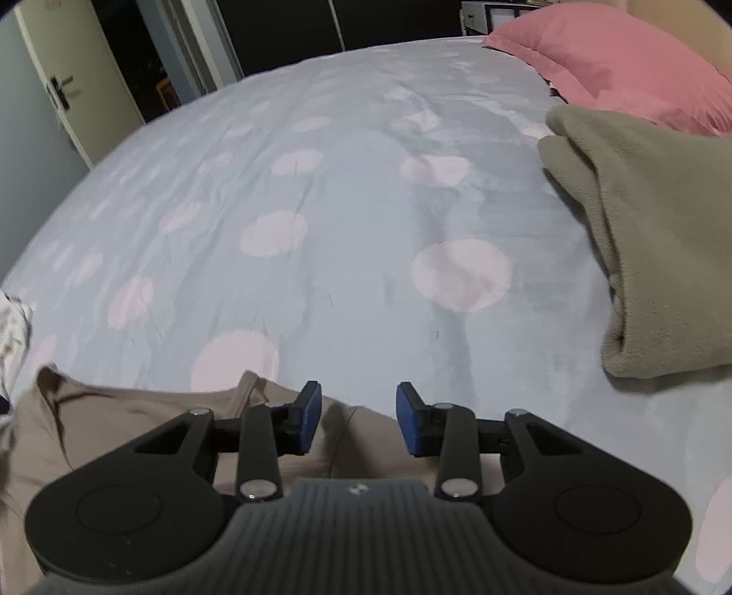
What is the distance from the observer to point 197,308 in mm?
272

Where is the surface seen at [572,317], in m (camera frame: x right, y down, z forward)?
(0.135, 0.005, 0.190)

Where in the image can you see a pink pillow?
[618,69]

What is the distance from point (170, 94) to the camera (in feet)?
8.729

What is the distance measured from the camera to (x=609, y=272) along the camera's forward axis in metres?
0.185

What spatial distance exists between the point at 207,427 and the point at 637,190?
264 mm

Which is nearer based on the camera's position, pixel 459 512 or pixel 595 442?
pixel 459 512

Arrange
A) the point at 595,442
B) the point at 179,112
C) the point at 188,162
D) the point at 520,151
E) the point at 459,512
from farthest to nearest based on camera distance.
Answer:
the point at 179,112
the point at 188,162
the point at 520,151
the point at 595,442
the point at 459,512

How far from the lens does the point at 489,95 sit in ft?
1.482

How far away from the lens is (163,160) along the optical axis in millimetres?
601

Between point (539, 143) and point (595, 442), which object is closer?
point (595, 442)

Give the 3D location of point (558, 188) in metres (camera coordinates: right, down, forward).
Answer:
(0.187, -0.114, 0.272)

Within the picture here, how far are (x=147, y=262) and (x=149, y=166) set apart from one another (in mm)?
434

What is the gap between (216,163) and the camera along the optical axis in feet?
1.572

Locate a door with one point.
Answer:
(60, 96)

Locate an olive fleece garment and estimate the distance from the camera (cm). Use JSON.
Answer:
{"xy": [650, 229], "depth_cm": 14.7}

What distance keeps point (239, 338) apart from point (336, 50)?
2099 mm

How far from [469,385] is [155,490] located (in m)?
0.166

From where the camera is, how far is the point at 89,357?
10.53 inches

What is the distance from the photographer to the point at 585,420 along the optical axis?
0.492ft
